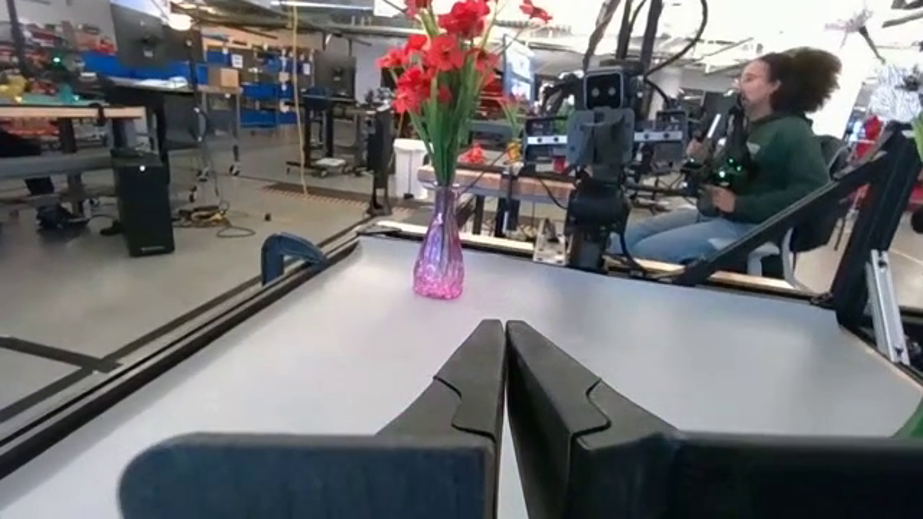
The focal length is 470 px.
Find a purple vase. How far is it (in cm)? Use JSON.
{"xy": [440, 261], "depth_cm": 58.2}
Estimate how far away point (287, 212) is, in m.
4.08
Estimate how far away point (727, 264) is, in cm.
66.6
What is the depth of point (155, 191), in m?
2.85
